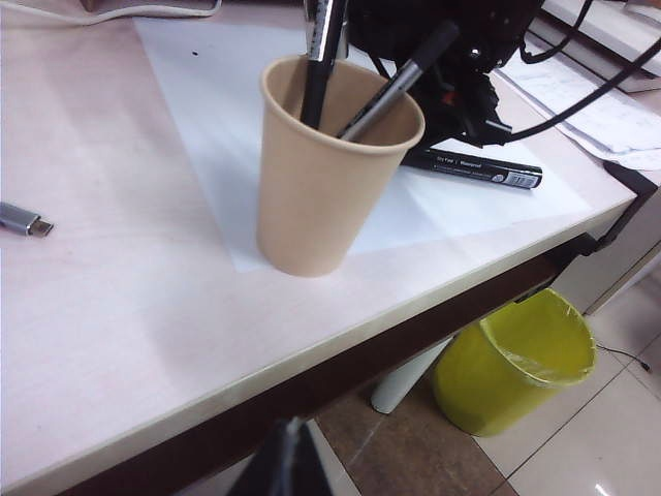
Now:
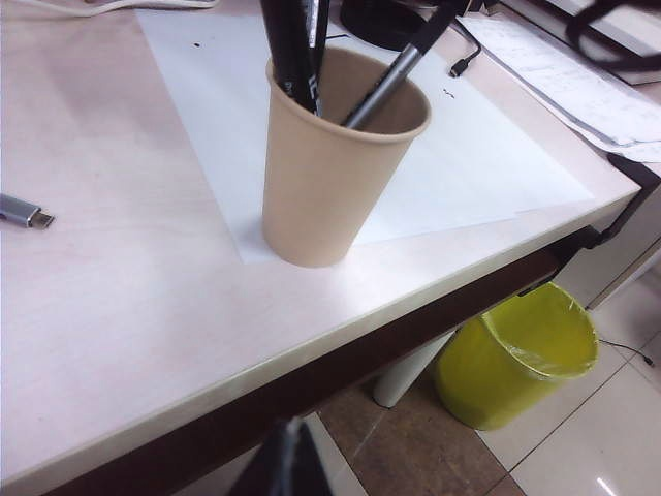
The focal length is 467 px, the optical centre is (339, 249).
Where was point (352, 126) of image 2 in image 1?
[348, 138]
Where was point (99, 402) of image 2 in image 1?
[97, 410]
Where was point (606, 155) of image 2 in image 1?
[602, 163]
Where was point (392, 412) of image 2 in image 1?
[390, 419]
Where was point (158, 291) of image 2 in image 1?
[156, 300]
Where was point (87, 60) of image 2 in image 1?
[87, 69]
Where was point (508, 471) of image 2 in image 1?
[506, 478]
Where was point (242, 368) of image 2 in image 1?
[239, 376]
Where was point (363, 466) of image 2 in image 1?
[360, 473]
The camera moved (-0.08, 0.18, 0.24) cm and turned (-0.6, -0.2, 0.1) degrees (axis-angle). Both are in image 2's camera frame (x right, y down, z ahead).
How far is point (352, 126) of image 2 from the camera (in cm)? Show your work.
In image 1: (348, 138)
Lens distortion: small
Corrected for the turn = (348, 138) rotated by (0.6, 0.2, -0.1) degrees = (349, 133)
Disparity in y = 133 - 126 = 7 px, too small to triangulate
Depth by eye: about 20.1 cm
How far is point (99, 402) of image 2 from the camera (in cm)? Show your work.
In image 1: (97, 410)
Lens distortion: small
Corrected for the turn = (97, 410) rotated by (0.6, 0.2, -0.1) degrees = (100, 405)
Disparity in y = 405 - 402 = 3 px, too small to triangulate
Depth by eye: about 17.6 cm
